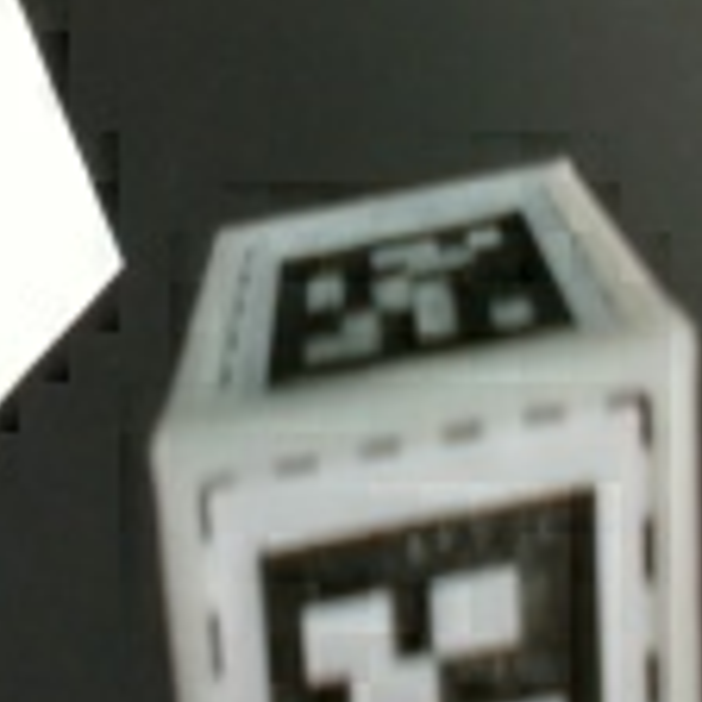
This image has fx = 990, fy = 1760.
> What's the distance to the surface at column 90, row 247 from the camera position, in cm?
~21.2 cm.
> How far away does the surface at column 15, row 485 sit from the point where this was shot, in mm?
~215 mm.
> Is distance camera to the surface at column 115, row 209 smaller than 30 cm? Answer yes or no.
Yes.
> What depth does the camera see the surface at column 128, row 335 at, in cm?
~21.5 cm.
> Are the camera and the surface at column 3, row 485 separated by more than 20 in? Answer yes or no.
No.
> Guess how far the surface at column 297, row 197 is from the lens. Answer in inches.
~8.5 in.
